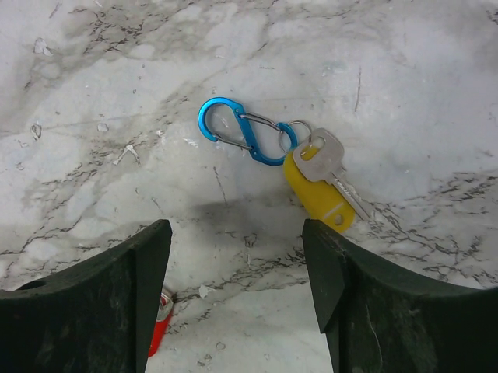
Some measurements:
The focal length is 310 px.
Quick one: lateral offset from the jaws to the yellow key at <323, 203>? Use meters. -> right 0.043 m
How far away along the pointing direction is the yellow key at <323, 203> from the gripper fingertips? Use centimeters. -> 0.9 cm
